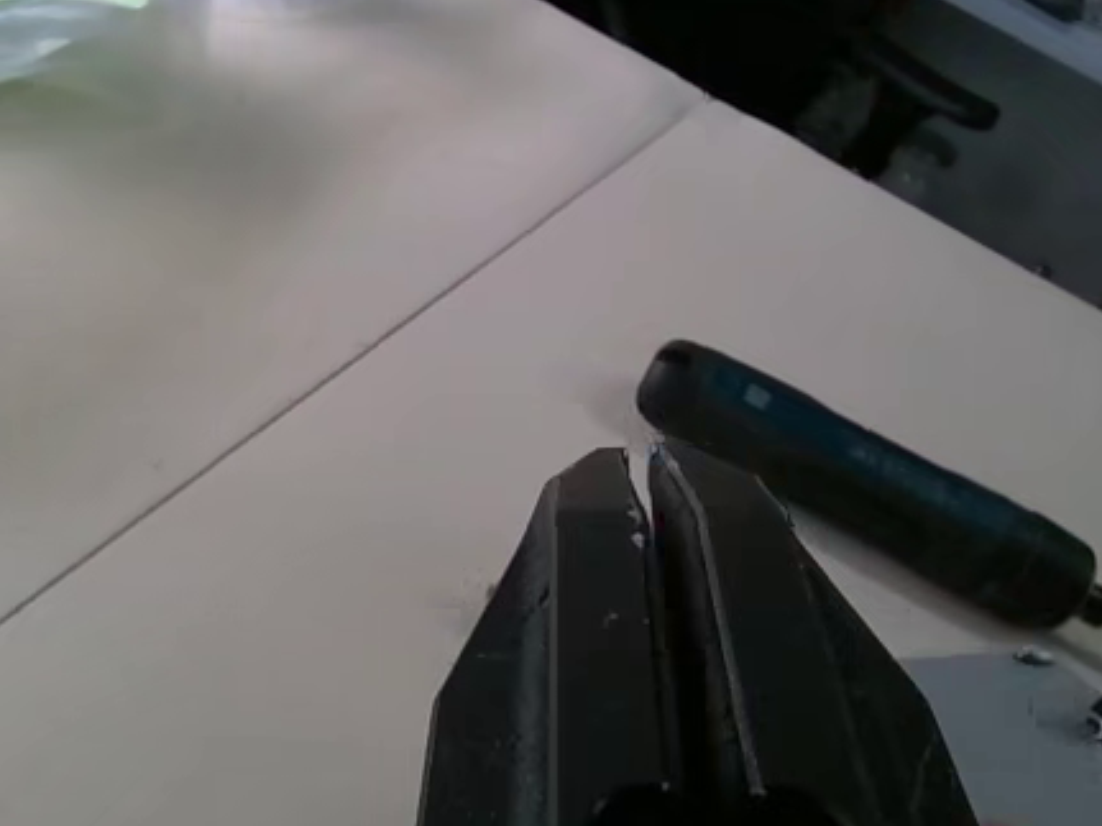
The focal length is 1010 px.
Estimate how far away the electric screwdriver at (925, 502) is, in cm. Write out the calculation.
True size ~ 3.7 cm
Edges: (895, 559), (943, 469)
Apparent size = sqrt((943 - 895)**2 + (559 - 469)**2) = 102 px
Depth = focal length * true size / apparent size = 1010 * 3.7 / 102 = 36.6 cm
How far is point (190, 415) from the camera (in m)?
0.315
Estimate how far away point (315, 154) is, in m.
0.429
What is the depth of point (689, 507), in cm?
7.9
